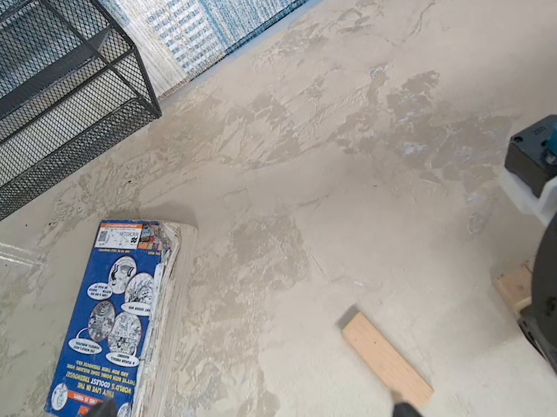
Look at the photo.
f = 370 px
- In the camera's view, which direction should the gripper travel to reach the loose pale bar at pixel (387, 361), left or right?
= right
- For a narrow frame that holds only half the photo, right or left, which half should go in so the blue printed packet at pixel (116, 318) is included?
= left
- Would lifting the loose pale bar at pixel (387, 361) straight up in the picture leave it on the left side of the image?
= no
